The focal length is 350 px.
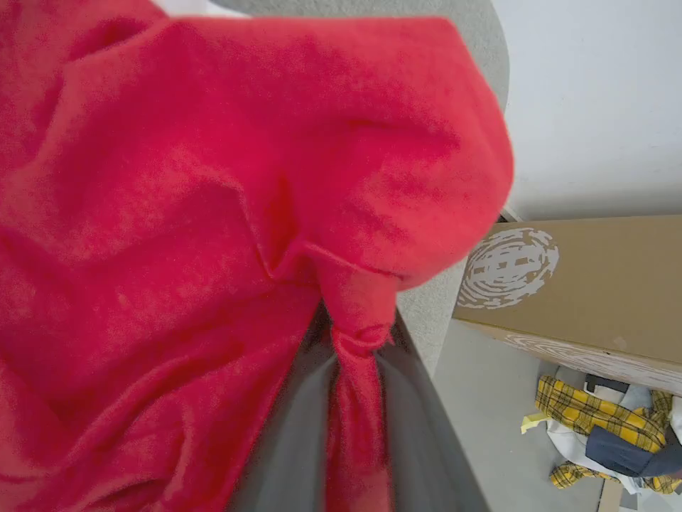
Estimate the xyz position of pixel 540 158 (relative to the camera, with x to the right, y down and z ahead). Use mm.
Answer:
(320, -155, 554)

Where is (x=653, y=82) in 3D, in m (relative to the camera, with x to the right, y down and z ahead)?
(0.367, -0.204, 0.395)

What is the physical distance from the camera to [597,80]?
41.8 centimetres

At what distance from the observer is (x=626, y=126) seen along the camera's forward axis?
1.489ft

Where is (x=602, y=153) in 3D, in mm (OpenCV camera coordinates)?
(387, -152, 504)

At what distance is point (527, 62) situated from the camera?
17.02 inches

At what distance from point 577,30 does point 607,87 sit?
8.8cm

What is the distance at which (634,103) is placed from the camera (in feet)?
1.394

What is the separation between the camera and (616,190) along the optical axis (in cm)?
55.4

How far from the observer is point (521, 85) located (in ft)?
1.515

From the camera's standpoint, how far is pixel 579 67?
1.363ft

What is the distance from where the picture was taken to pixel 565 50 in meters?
0.404

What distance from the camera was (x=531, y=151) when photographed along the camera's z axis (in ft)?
1.802

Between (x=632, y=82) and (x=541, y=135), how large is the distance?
0.125 m
